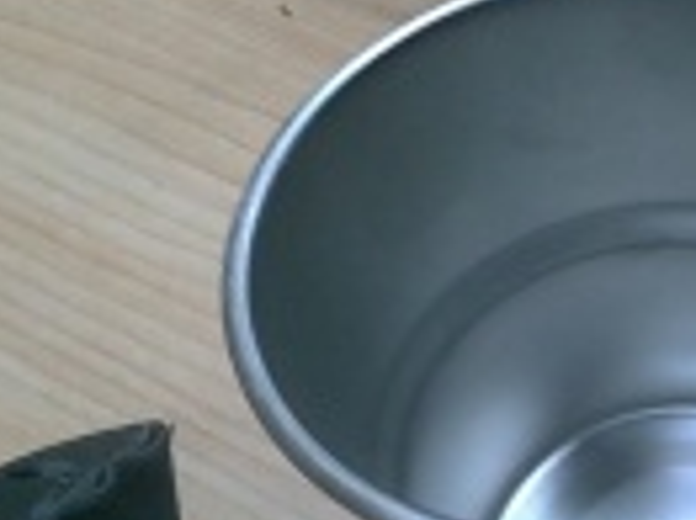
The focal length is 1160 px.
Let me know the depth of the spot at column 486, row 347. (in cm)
16.4
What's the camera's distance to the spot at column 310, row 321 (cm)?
13.4
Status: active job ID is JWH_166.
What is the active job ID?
The active job ID is JWH_166.
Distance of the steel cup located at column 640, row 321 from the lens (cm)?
16.7
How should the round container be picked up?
Grip it by the rim.
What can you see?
I can see part of an open metal container and a dark, frayed-looking tip at the lower left, probably the gripper's.
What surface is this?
It is a light surface with a wood grain.
